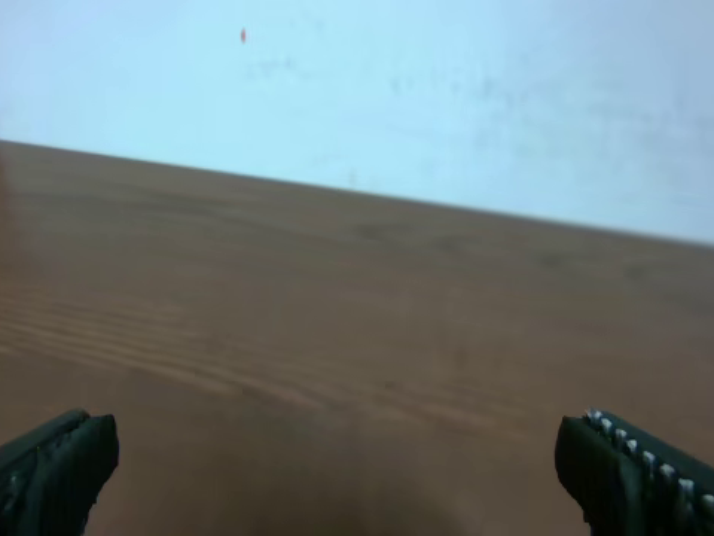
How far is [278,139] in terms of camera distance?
59.6 cm

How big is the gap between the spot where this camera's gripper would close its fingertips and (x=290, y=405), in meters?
0.242

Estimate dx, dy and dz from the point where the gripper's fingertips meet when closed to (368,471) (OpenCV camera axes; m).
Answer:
(0.011, 0.089, 0.197)

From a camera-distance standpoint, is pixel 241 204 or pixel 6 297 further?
pixel 241 204

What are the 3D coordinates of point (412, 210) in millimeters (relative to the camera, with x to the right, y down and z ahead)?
(68, -70, 597)

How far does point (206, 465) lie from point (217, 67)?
45.3 cm

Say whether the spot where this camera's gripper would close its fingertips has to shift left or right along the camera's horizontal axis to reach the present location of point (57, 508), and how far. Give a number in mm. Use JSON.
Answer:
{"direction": "left", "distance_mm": 47}

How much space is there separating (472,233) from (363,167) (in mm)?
156

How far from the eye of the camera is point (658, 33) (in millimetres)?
501

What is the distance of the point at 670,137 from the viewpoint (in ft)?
1.815

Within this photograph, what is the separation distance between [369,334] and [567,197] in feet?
1.152

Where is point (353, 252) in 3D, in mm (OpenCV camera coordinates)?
(-4, -16, 500)

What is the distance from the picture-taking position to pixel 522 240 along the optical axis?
56.6cm

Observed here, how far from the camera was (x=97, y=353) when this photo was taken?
0.342 m

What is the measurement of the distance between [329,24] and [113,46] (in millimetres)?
259

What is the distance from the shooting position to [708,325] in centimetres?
46.4

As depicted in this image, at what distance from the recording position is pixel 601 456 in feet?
0.291

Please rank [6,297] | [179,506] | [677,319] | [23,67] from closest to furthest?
[179,506], [6,297], [677,319], [23,67]

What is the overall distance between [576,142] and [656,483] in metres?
0.562

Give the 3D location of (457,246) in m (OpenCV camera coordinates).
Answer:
(0.109, -0.024, 0.535)

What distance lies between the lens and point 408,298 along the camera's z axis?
0.444 meters

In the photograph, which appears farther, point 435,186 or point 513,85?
point 435,186

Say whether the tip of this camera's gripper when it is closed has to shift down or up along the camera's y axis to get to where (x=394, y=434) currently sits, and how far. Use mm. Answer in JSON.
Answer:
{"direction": "down", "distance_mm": 75}

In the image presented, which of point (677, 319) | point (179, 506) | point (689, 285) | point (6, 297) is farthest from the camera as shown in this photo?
point (689, 285)

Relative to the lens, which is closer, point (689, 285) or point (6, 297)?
point (6, 297)

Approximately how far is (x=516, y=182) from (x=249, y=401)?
1.406 ft

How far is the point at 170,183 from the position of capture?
1.917ft
